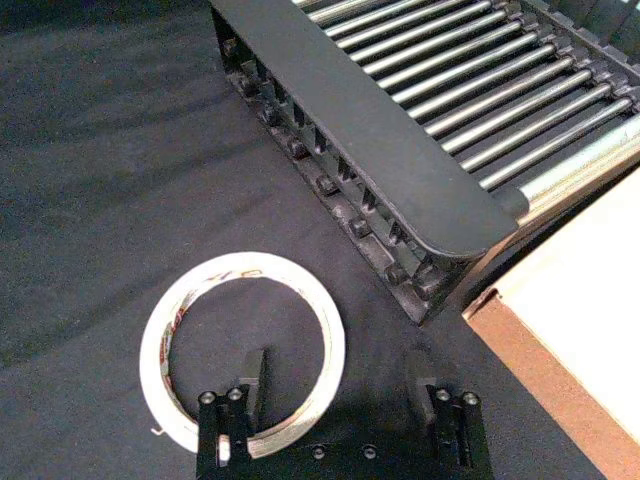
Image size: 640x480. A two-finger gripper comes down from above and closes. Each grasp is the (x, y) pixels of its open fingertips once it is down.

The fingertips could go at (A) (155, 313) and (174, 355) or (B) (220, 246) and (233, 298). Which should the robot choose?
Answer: B

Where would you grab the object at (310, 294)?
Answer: [[289, 316], [342, 282]]

